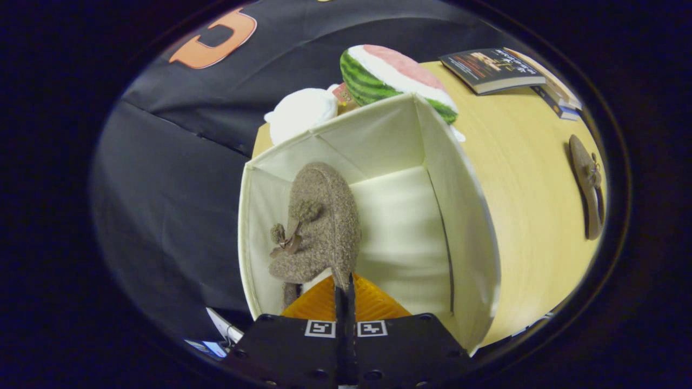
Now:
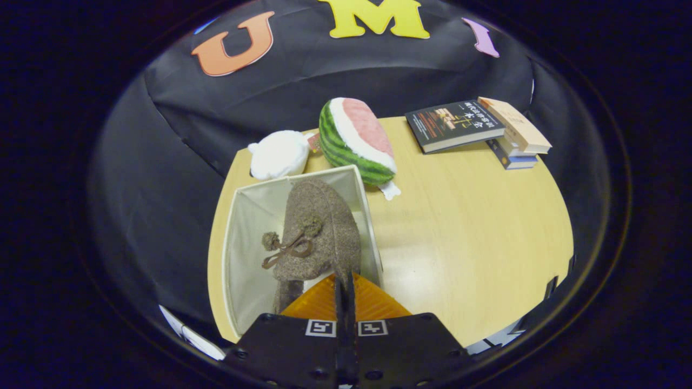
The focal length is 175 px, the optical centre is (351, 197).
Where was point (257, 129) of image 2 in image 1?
[273, 102]
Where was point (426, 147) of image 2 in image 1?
[477, 87]
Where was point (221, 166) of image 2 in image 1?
[247, 148]
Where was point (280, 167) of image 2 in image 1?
[305, 127]
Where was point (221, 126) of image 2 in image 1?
[234, 110]
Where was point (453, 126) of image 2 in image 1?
[498, 68]
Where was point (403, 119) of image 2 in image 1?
[438, 63]
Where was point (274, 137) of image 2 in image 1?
[290, 98]
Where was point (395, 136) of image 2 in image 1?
[436, 80]
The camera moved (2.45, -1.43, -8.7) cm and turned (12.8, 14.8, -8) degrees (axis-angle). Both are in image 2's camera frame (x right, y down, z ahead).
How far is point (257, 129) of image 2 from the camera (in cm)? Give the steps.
Same point in image 1: (273, 102)
Lens distortion: too large to triangulate
Estimated depth ≈ 58.4 cm
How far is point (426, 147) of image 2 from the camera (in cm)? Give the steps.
Same point in image 1: (477, 87)
Lens distortion: too large to triangulate
Estimated depth ≈ 40.1 cm
